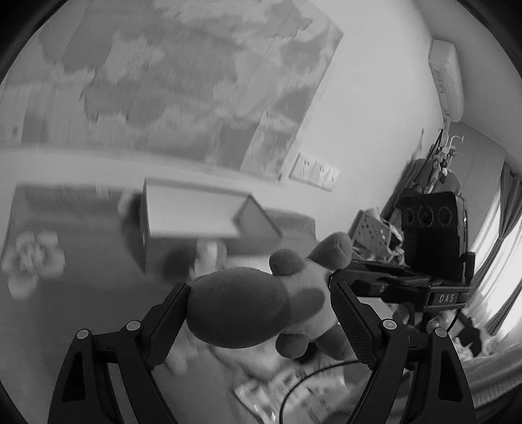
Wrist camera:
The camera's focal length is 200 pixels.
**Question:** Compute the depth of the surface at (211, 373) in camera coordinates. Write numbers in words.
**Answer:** Twenty-one centimetres.

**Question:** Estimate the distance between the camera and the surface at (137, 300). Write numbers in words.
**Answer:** Twenty-five centimetres.

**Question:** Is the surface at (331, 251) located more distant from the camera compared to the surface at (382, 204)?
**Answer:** No.

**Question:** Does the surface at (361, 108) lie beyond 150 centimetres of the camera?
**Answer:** No.

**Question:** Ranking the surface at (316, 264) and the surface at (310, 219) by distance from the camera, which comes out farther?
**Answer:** The surface at (310, 219).

